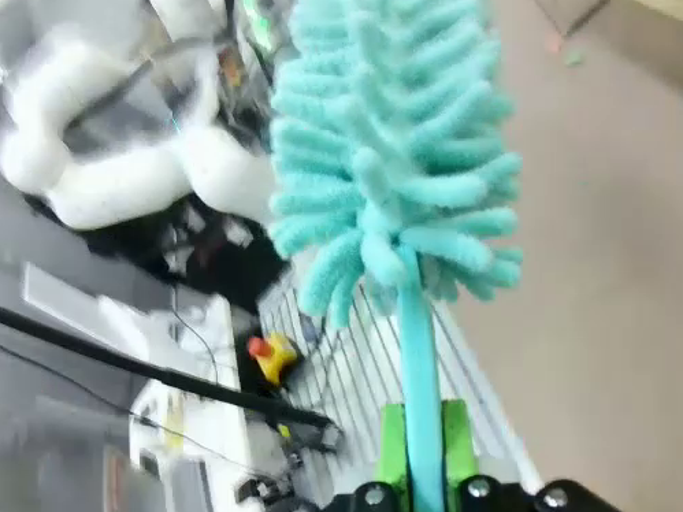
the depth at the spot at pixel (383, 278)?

approx. 0.124 meters

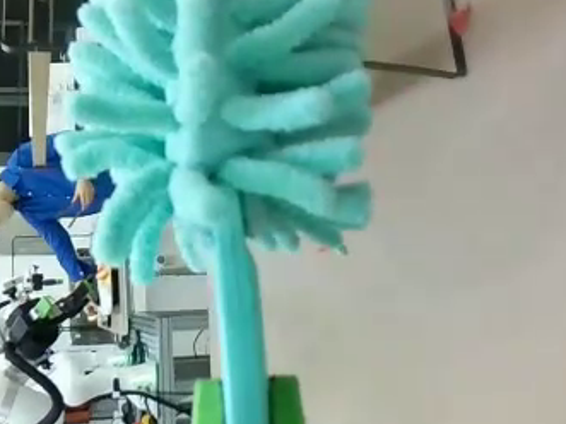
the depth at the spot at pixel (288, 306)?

approx. 0.863 meters

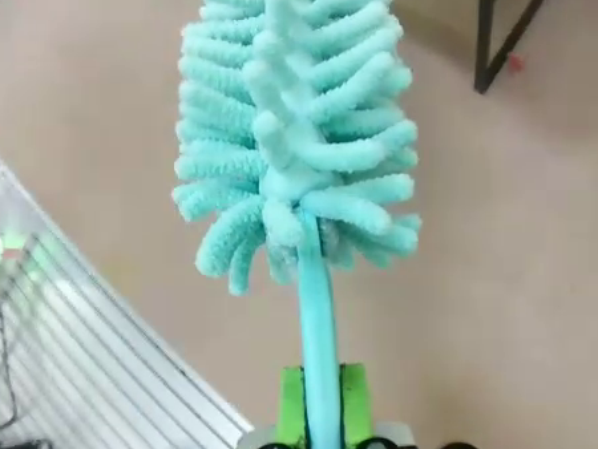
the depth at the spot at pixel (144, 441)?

approx. 0.579 meters

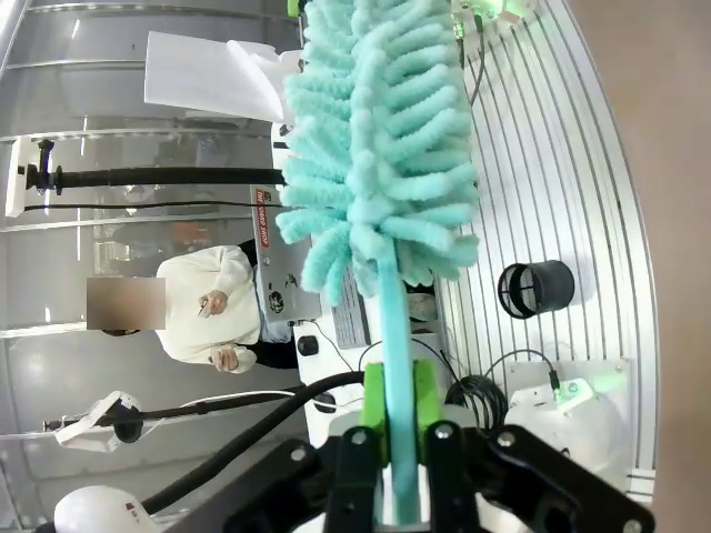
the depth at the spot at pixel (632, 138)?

approx. 0.327 meters

